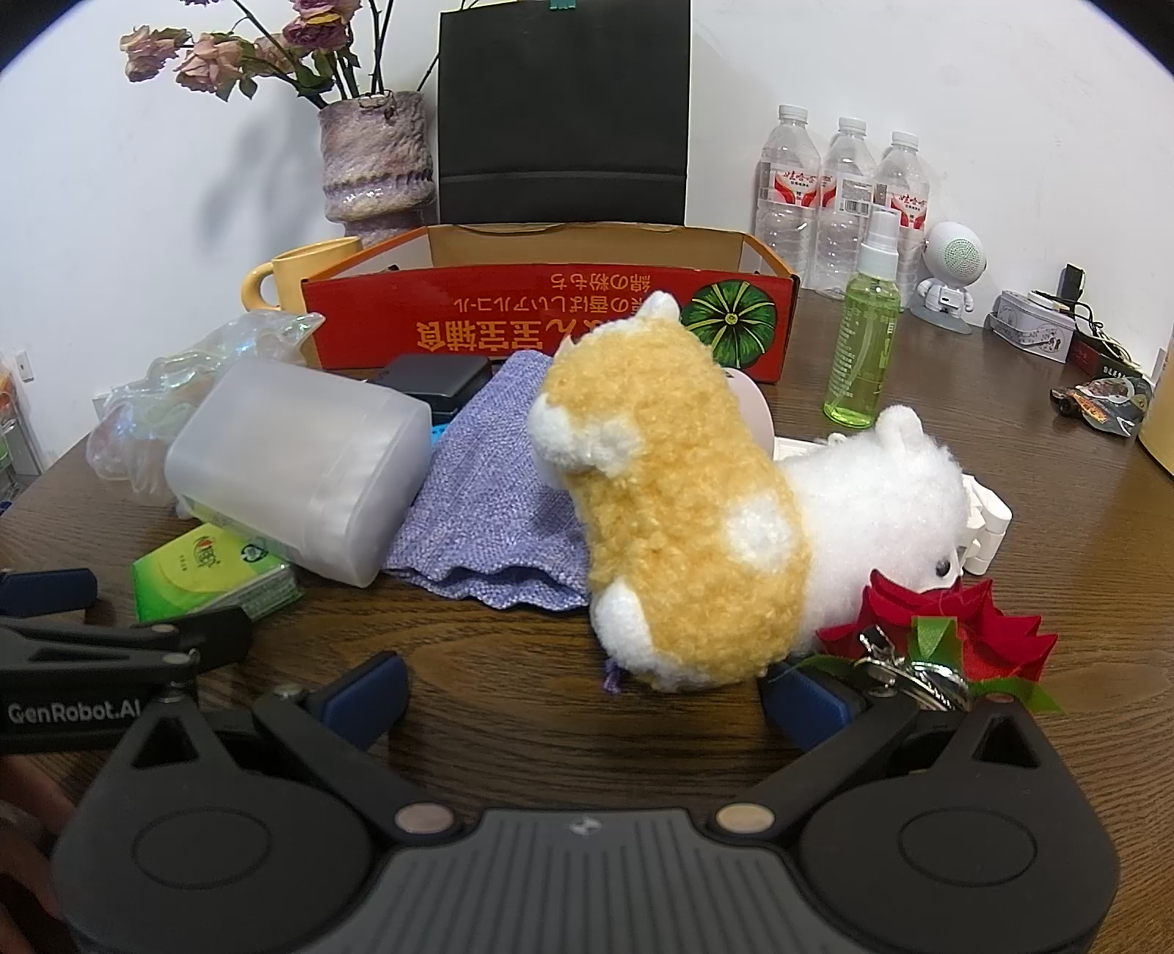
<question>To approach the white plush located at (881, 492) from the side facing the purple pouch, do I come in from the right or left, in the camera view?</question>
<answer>left</answer>
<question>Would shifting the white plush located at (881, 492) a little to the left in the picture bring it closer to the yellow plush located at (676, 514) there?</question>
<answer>yes</answer>
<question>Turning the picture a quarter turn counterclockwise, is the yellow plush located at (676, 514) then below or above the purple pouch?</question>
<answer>above</answer>
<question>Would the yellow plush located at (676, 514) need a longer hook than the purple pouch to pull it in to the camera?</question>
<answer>no</answer>
